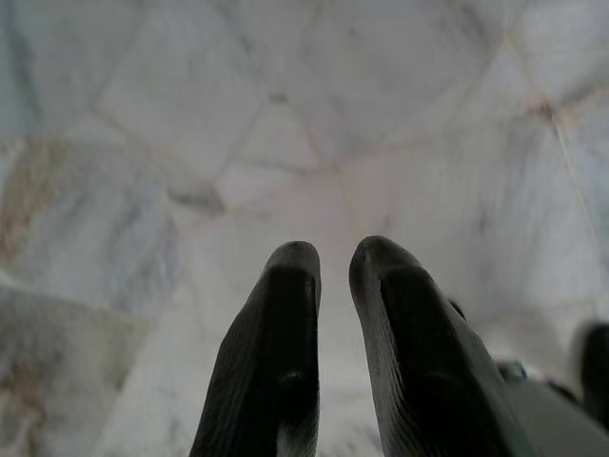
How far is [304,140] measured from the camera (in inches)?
28.63

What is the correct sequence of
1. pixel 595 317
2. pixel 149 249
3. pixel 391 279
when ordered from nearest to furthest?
pixel 391 279 < pixel 595 317 < pixel 149 249

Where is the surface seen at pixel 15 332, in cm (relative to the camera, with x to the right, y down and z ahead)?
(-64.8, 22.9, 85.7)

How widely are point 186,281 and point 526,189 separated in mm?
643

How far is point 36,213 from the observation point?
0.85 meters

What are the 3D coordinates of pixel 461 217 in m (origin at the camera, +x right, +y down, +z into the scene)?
(0.266, -0.020, 0.673)

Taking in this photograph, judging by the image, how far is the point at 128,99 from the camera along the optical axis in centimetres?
83.6

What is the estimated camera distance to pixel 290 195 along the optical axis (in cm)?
72.5

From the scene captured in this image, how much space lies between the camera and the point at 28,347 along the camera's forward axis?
85.2 centimetres

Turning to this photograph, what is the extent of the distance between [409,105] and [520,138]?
7.77 inches

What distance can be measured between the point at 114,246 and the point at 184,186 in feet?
0.65

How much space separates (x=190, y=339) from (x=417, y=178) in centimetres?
52.3

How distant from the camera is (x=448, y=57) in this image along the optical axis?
69.6cm

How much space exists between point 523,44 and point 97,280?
94.0 centimetres

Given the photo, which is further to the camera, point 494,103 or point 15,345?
point 15,345

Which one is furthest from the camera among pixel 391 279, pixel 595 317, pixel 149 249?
pixel 149 249

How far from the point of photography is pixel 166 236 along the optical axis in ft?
2.55

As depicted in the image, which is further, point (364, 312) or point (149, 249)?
point (149, 249)

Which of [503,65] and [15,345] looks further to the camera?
[15,345]

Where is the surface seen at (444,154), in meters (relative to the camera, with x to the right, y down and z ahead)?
(0.242, -0.132, 0.684)

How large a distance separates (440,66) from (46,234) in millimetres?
882

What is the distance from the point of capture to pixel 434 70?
0.70m

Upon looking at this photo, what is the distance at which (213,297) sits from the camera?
74.5cm
